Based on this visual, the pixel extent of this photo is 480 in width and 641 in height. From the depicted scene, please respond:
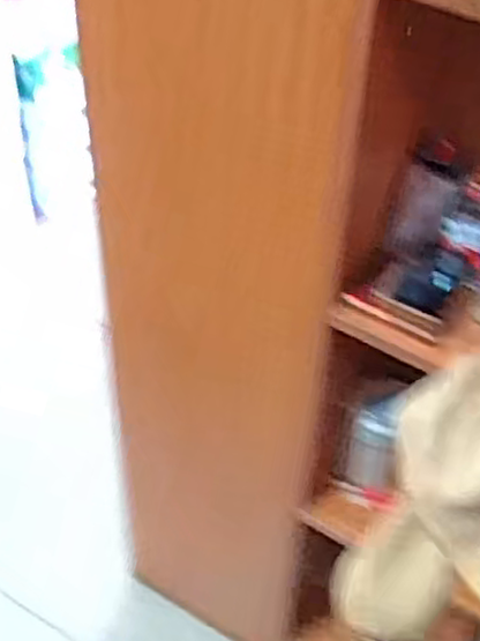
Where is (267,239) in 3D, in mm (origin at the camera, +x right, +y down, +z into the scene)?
(40, -118, 1198)

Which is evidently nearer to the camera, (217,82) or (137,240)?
(217,82)

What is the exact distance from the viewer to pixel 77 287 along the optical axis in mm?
2290

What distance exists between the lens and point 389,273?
0.872 meters

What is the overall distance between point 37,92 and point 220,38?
127.9cm

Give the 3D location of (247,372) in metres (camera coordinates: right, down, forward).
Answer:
(0.014, 0.080, 1.347)

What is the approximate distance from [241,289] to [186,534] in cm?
47.5

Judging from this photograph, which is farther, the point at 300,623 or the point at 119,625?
the point at 119,625

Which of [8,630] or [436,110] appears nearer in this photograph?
[436,110]

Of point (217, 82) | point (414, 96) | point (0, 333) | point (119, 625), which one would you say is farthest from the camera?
point (0, 333)

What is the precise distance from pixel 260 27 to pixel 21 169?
55.17 inches

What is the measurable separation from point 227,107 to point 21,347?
1.413 meters

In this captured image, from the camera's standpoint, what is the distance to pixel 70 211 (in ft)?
7.479

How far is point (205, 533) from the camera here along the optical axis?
1.479m

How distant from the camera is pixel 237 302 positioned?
1.277 metres

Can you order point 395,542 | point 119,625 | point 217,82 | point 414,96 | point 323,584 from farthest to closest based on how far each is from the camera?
point 119,625 → point 323,584 → point 217,82 → point 414,96 → point 395,542

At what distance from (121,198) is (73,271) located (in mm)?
1163

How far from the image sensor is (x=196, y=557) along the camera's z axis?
4.912ft

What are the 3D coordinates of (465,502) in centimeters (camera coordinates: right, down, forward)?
(11.5, 9.2, 42.4)

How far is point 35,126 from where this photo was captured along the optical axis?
214.2 centimetres

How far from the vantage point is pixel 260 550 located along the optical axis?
58.21 inches

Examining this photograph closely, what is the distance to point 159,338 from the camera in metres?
1.327

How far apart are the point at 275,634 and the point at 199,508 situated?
250mm
